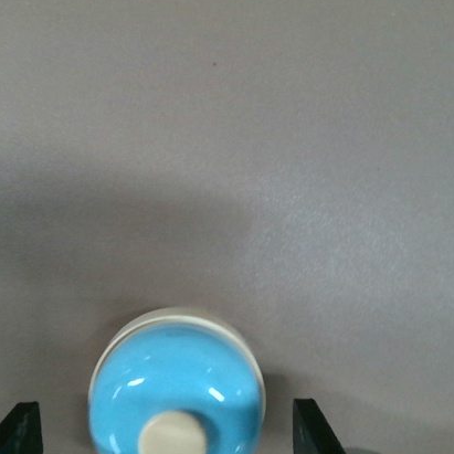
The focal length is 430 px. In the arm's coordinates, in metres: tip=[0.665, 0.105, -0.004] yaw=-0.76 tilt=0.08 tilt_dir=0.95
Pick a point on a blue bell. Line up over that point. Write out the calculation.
Blue bell: pixel (176, 420)
Where the gripper would land: (166, 408)
Error right in the picture ≈ 0.006 m
Error up in the picture ≈ 0.011 m (as if seen from straight overhead; perspective puts the point's pixel below the landing spot)
Picture right, in the arm's axes = (cos(yaw), sin(yaw)) = (cos(-0.76), sin(-0.76)) = (0.725, -0.689)
Picture up, in the arm's axes = (-sin(yaw), cos(yaw)) = (0.689, 0.725)
Move = error right * picture right + error up * picture up = 0.006 * (0.725, -0.689) + 0.011 * (0.689, 0.725) = (0.012, 0.004) m
New position = tip + move = (0.665, 0.105) + (0.012, 0.004) = (0.677, 0.109) m
Length of the move = sqrt(0.012^2 + 0.004^2) = 0.013 m
Lined up already (within 0.02 m)? 0.013 < 0.02, so yes
